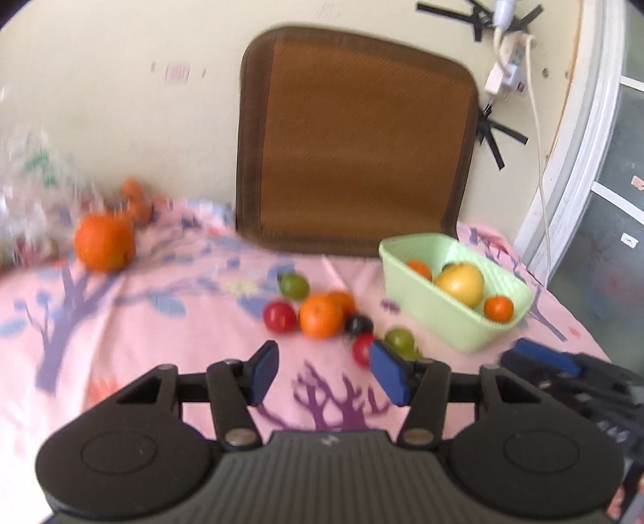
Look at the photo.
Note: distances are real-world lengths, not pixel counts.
dist pixel column 405, row 202 to pixel column 226, row 154? A rough figure will do. Reply in plain English.
Answer: About 12 in, straight-line.
At what distance from the camera does pixel column 226, row 154 appear? A rough figure will do. Reply in plain English.
Answer: 15 in from the camera.
Estimate depth: pixel column 173, row 282. A rough figure will do. Reply in plain English.
Answer: 11 in or so.
i need the depth for pixel column 208, row 197
A rough figure will do. Reply in plain English.
Answer: About 16 in.
is pixel column 405, row 202 further away than 40 in from cam
Answer: nope
Judging from the image, how far is pixel column 556, row 360 from pixel column 208, row 197? A rough figure will do. Reply in plain English.
Answer: Just about 18 in.
So is pixel column 250, row 149 further from the camera than 6 in, would you say?
Answer: yep
What's the depth of pixel column 305, row 423 in this frame? A rough figure will do. Reply in plain English.
Answer: About 7 in.
